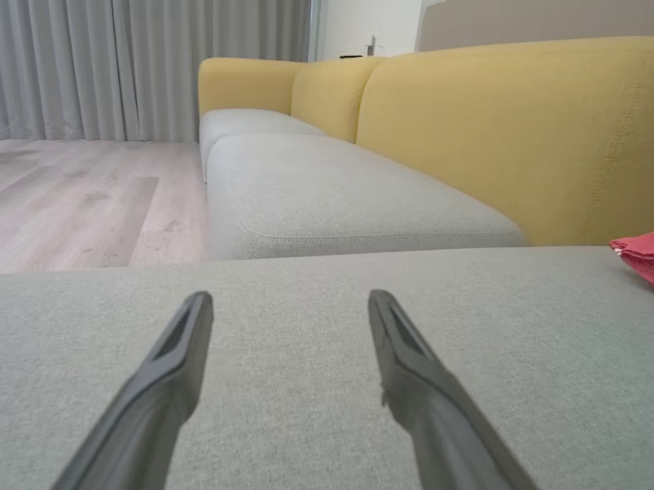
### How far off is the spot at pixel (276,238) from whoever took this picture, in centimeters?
61.7 cm

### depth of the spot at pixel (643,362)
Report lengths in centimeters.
30.2 cm

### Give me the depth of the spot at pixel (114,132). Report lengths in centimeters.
320.7 cm

